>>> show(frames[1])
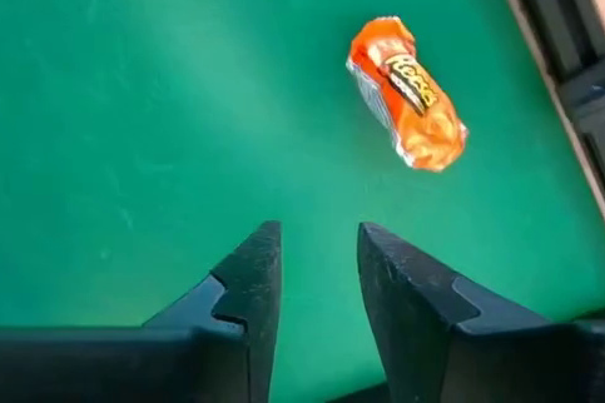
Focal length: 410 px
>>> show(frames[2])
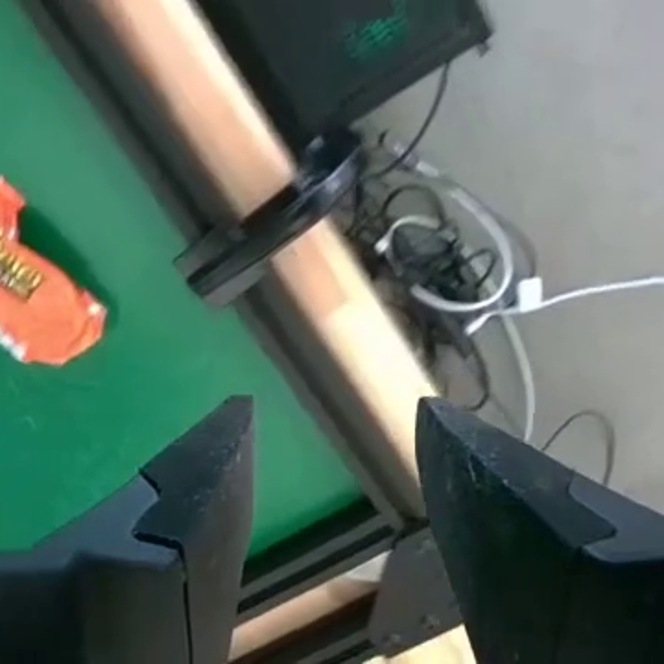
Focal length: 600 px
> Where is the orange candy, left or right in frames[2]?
Left.
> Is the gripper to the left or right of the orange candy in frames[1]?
Left.
